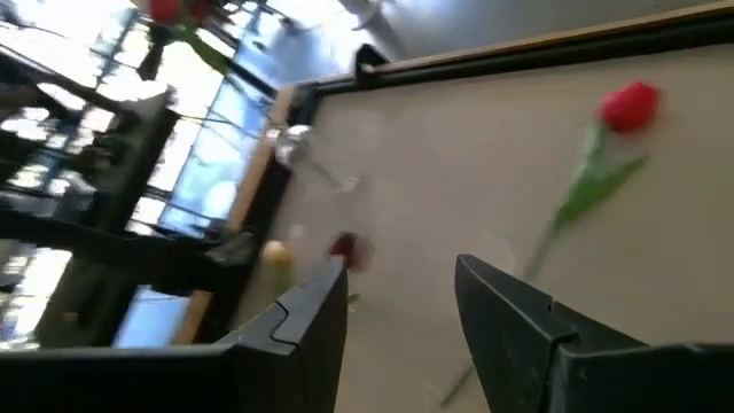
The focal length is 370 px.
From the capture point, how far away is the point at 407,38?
2.019 metres

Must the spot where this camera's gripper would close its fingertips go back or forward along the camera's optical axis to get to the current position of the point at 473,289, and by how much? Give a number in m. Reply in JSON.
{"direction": "back", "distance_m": 0.019}

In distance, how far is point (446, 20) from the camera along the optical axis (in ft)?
6.104

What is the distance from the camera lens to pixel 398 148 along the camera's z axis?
0.506 m

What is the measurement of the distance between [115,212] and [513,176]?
845 millimetres

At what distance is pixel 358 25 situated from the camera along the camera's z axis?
7.915 feet

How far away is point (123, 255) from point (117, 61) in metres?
2.950

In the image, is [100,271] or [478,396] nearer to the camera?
[478,396]

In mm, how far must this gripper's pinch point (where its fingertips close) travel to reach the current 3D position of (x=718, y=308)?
268

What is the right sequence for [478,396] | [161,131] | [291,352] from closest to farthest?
[291,352]
[478,396]
[161,131]

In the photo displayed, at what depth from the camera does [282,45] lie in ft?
10.227

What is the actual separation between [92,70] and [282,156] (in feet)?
9.932

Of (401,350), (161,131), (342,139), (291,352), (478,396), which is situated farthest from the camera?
(161,131)

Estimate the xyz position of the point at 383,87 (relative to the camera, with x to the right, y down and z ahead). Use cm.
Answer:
(1.5, -18.5, 57.7)

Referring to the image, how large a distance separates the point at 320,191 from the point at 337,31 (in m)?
2.307

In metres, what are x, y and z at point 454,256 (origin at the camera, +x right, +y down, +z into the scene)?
(0.085, 0.052, 0.392)

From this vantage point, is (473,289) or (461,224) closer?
(473,289)

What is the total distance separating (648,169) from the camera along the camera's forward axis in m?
0.306

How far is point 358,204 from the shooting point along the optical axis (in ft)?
1.694

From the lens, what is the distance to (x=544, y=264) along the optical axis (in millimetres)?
331

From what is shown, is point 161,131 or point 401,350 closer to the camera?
point 401,350

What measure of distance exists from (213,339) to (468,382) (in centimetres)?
43.8

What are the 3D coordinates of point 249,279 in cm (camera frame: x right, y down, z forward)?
(-20.9, 12.2, 62.1)

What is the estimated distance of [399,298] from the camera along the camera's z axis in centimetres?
41.6

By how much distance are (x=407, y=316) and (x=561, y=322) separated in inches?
13.78

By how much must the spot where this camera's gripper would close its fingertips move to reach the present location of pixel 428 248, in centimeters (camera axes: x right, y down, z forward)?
(5.0, 2.8, 30.7)

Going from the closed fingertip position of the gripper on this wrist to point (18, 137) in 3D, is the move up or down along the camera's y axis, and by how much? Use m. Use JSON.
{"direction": "up", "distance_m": 0.061}
